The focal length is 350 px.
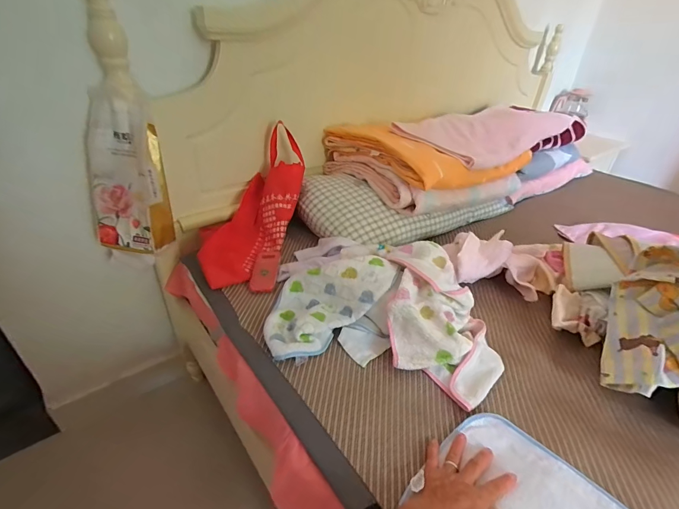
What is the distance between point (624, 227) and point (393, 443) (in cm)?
95.3

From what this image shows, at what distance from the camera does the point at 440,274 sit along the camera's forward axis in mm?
662

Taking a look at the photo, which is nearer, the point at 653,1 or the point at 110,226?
the point at 110,226

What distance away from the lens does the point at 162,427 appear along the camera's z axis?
1093 mm

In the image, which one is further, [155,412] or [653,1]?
[653,1]

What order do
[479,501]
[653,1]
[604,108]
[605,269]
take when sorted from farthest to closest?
[604,108] → [653,1] → [605,269] → [479,501]

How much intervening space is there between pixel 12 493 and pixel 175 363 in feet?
1.59

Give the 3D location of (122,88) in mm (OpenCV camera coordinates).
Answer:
(-438, -335, 707)

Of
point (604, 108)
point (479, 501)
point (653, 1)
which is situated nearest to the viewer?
point (479, 501)

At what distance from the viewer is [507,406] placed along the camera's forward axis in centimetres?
57.4

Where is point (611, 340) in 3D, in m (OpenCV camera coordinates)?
(0.468, 0.149, 0.604)

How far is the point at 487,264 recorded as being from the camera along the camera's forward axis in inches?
31.15

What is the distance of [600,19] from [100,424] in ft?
8.61

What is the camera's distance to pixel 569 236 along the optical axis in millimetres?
1029

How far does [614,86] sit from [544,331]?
5.677ft

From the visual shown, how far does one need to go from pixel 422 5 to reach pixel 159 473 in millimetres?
1663

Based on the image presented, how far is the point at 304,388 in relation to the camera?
577 mm

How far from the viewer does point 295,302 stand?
2.394ft

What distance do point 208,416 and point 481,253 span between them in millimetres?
999

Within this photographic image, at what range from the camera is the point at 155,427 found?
3.554 ft

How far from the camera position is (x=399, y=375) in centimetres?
60.8

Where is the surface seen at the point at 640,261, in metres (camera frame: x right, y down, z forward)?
(0.538, 0.012, 0.627)

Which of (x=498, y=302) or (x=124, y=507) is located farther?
(x=124, y=507)
